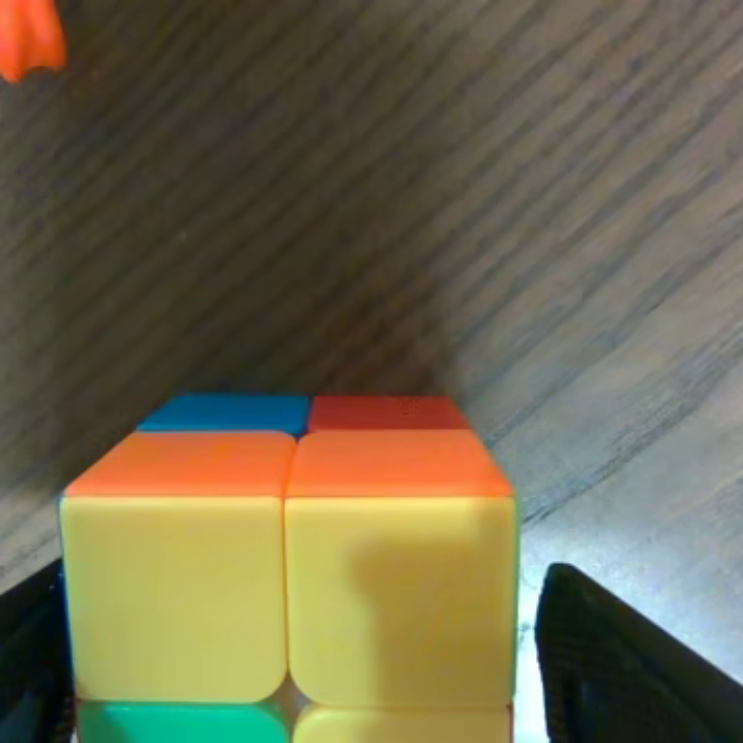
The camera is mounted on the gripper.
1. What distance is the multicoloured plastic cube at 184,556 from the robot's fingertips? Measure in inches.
1.1
